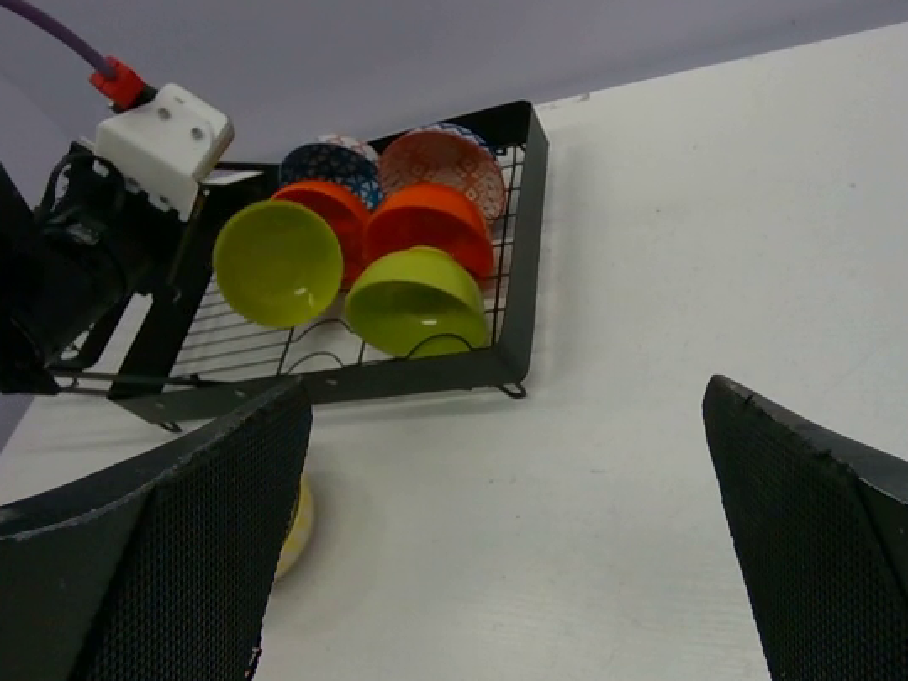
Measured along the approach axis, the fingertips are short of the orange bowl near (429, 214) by 304 millimeters.
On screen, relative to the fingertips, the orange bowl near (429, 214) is higher.
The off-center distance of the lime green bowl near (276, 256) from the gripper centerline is 192 millimeters to the left.
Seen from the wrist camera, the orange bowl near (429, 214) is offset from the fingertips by 65 millimeters to the left.
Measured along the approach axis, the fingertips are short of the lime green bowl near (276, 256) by 290 millimeters.
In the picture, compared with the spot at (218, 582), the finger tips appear higher.
